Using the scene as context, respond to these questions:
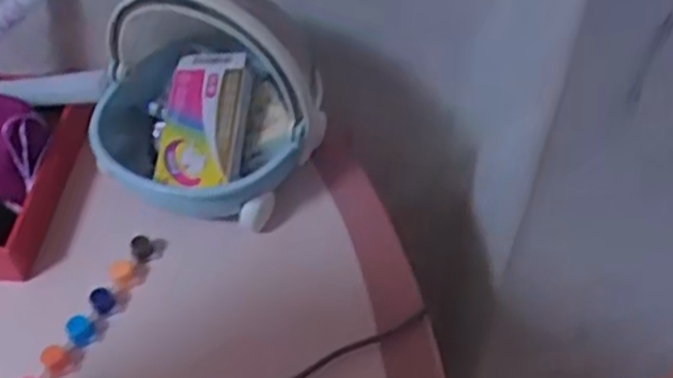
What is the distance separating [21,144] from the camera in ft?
2.119

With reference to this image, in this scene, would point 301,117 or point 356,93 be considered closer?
point 301,117

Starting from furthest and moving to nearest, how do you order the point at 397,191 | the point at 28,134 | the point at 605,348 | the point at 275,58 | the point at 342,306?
the point at 397,191 → the point at 605,348 → the point at 342,306 → the point at 28,134 → the point at 275,58

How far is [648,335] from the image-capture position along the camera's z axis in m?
0.821

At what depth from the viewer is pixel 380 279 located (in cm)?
70.4

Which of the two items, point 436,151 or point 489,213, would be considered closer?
point 436,151

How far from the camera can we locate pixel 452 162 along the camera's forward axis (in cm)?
100.7

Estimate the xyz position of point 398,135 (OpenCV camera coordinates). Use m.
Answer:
(0.079, -0.069, 0.950)

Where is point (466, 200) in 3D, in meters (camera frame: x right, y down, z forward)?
(0.193, 0.017, 1.104)

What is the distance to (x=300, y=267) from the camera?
2.369ft

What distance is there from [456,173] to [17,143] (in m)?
0.593

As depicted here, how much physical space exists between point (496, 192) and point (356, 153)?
8.59 inches

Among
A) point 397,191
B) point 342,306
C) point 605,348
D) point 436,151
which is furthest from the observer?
point 397,191

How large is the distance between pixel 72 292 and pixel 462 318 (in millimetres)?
667

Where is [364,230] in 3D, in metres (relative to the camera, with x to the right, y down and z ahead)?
(0.026, 0.038, 0.675)

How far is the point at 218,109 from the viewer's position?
0.651 m

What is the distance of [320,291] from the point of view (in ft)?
2.431

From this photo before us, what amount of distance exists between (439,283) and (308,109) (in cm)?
57.1

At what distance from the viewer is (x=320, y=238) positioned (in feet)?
2.312

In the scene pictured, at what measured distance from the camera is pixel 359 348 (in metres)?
0.566

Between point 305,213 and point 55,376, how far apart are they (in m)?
0.260

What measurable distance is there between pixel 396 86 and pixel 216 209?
290 millimetres

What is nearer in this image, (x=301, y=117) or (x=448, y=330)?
(x=301, y=117)
